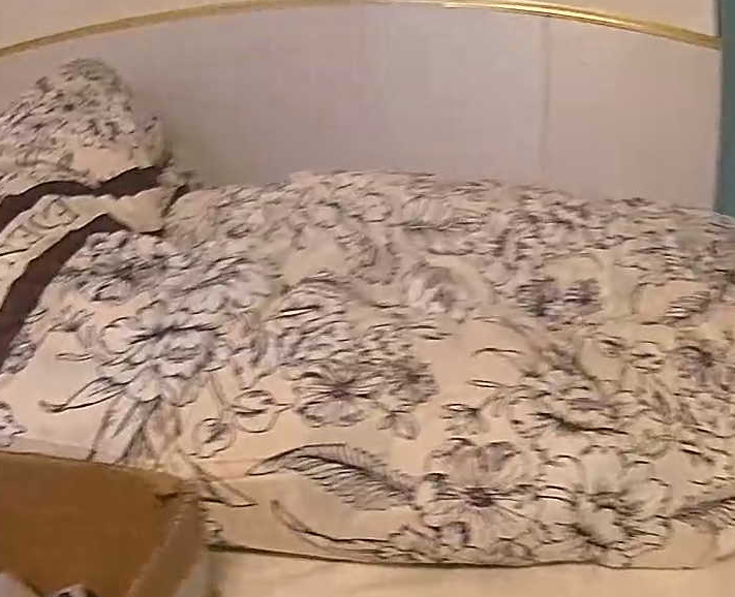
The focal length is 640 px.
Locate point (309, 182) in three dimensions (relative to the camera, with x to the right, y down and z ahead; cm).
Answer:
(-7.1, -15.3, 82.5)

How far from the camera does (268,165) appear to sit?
123.4cm

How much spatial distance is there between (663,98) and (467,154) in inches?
15.47

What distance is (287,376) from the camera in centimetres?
52.6

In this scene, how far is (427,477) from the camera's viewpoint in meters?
0.491

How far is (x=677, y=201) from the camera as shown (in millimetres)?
1100

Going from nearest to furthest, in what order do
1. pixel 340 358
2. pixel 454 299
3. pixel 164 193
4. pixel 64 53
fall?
pixel 340 358
pixel 454 299
pixel 164 193
pixel 64 53

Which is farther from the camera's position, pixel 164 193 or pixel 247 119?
pixel 247 119

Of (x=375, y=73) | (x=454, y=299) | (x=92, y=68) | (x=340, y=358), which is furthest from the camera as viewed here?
(x=375, y=73)

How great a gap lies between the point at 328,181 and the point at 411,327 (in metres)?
0.276

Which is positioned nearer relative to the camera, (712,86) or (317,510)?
(317,510)

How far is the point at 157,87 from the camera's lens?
1226mm

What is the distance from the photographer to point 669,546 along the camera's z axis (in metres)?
0.490

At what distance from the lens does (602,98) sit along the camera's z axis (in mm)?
1080

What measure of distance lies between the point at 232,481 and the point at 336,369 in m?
0.127

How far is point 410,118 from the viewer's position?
1160 millimetres

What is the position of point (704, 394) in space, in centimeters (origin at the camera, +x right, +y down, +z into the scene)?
(32.2, 6.9, 54.3)

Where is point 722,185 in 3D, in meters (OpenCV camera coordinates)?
(0.677, -0.254, 1.080)

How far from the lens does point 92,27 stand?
1.214 metres

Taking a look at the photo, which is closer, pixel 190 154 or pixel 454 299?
pixel 454 299

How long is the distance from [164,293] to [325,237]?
183 mm

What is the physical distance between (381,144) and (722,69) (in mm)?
676

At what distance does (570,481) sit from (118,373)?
0.390 meters
